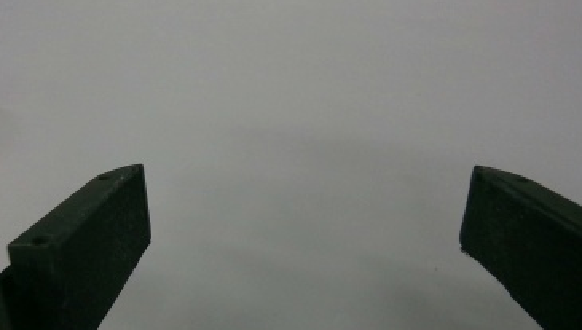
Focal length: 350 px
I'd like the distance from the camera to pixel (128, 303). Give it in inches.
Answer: Estimated at 4 inches.
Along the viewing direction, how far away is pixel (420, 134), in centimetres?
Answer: I'd say 16 centimetres.
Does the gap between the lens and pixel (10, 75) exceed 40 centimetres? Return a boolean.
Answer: False
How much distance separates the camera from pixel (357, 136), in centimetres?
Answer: 16 centimetres from the camera.
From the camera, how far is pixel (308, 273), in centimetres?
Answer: Depth: 12 centimetres.
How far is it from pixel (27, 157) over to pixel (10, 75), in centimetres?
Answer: Roughly 8 centimetres.
